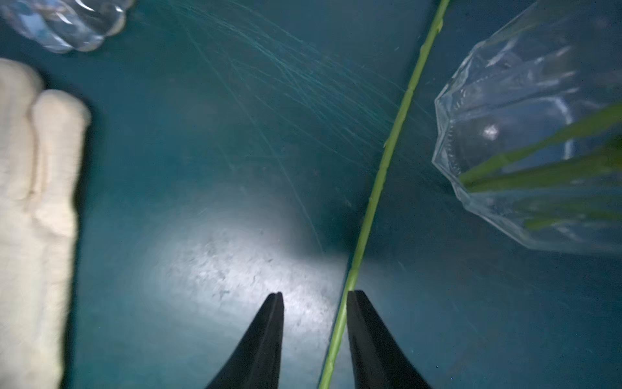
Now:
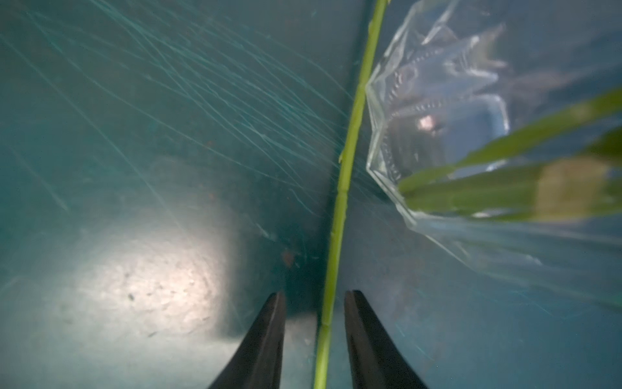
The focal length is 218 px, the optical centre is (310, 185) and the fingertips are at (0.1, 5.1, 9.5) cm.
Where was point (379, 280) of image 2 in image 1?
[439, 259]
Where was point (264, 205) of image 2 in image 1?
[350, 183]
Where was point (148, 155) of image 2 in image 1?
[281, 142]
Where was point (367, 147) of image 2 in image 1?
[433, 146]
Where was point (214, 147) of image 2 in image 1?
[320, 140]
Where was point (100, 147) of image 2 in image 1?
[255, 136]
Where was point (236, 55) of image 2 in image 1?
[340, 79]
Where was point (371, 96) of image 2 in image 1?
[439, 107]
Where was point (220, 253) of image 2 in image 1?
[317, 213]
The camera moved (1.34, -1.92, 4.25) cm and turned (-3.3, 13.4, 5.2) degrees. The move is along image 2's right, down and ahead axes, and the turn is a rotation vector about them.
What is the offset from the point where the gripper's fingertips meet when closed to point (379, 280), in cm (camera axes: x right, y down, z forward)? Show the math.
Match in image 1: (439, 259)
Lens distortion: small
Without the rotation = (439, 259) rotated by (3.3, -13.4, -5.2) degrees = (381, 230)
Disparity in y = 230 − 280 = -50 px
Pixels from centre = 230 − 185 = 45 px
Depth = (focal length × move down − pixels from centre × move ahead) ÷ disparity = (218 × (-1.92) − 45 × 4.25) ÷ (-50) = (-418.56 − 191.25) ÷ (-50) = -609.81 ÷ (-50) = 12.2 cm
Right of the camera ≈ 3.9 cm
Down from the camera ≈ 5.0 cm
From the fingertips = (right, down, depth) − fingertips = (3.9, 5.0, 12.2) − (0.1, 5.1, 9.5) = (3.8, -0.1, 2.7) cm
Between the fingers? no
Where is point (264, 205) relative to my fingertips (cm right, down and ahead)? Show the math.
Match in image 1: (350, 183)
Lens distortion: small
Without the rotation = (350, 183) rotated by (3.3, -13.4, -5.2) degrees = (298, 169)
Disparity in y = 169 − 205 = -36 px
Pixels from centre = 169 − 185 = -16 px
Depth = (focal length × move down − pixels from centre × move ahead) ÷ disparity = (218 × (-1.92) − (-16) × 4.25) ÷ (-36) = (-418.56 − (-68)) ÷ (-36) = -350.56 ÷ (-36) = 9.7 cm
Right of the camera = (x − centre x) × depth ÷ focal length = (264 − 310) × 9.7 ÷ 218 = -2.0 cm
Down from the camera = (y − centre y) × depth ÷ focal length = (205 − 185) × 9.7 ÷ 218 = 0.9 cm
From the fingertips = (right, down, depth) − fingertips = (-2.0, 0.9, 9.7) − (0.1, 5.1, 9.5) = (-2.1, -4.2, 0.2) cm
Between the fingers? no
